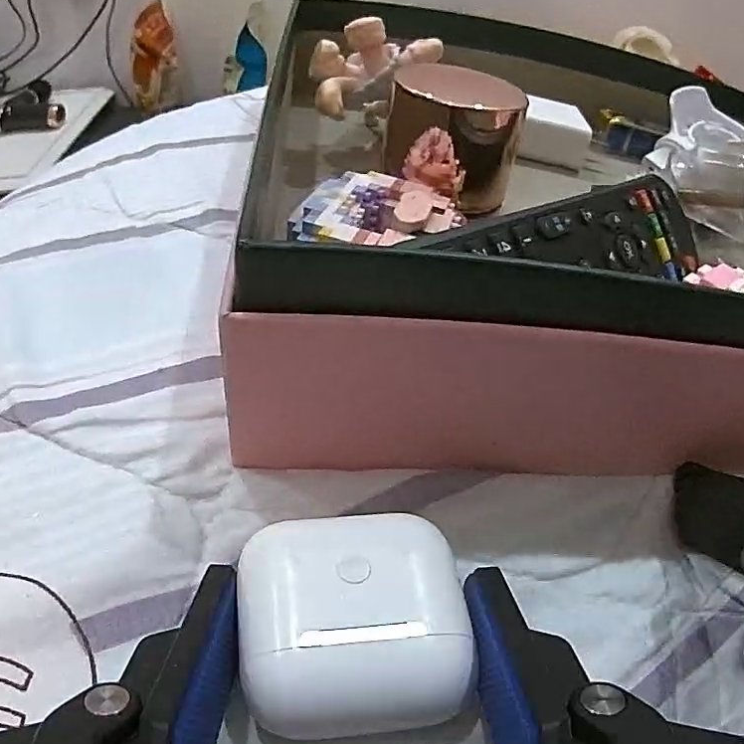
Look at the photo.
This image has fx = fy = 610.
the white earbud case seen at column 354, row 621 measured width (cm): 4
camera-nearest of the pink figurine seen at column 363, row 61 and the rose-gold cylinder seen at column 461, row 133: rose-gold cylinder
